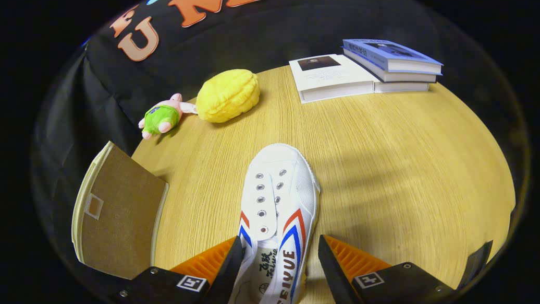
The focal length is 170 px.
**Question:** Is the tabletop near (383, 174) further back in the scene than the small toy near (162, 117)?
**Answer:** No.

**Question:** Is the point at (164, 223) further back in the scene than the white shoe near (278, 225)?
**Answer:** Yes.

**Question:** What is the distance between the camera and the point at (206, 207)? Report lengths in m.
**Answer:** Approx. 0.246 meters.

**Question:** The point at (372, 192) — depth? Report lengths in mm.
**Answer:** Approx. 169 millimeters.

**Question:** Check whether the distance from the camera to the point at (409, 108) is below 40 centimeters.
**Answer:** Yes.

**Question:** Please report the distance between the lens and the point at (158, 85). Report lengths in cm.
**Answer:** Approx. 71.8 centimeters.

